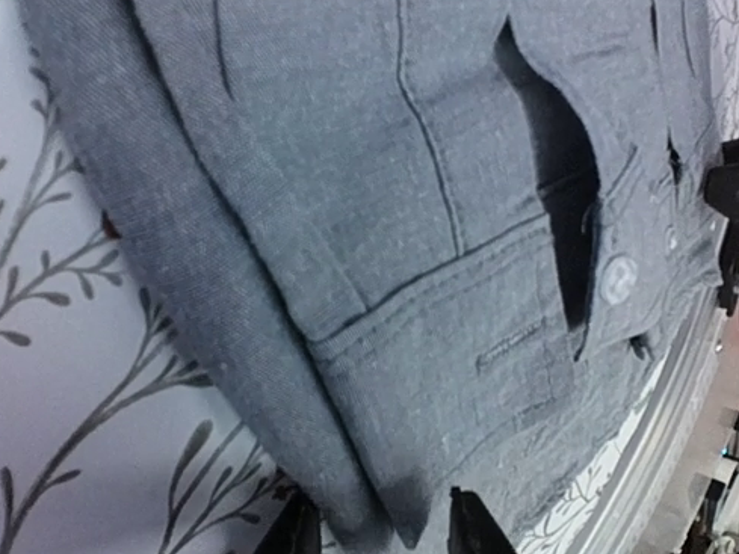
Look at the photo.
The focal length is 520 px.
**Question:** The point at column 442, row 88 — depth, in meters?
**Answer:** 0.08

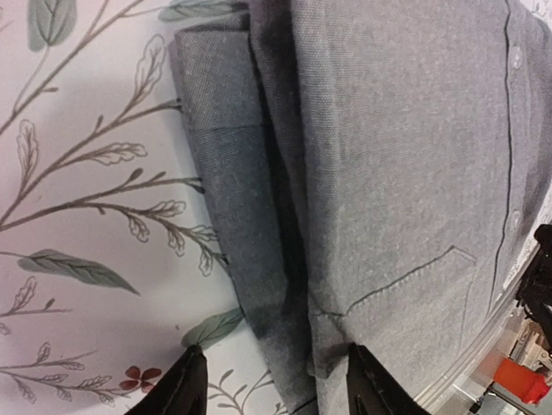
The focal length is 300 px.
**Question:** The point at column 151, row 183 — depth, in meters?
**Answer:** 0.07

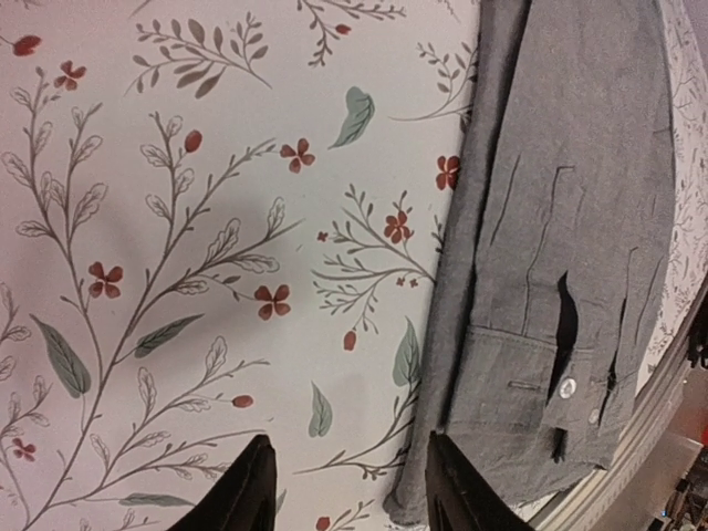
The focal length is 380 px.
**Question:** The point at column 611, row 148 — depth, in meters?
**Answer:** 0.20

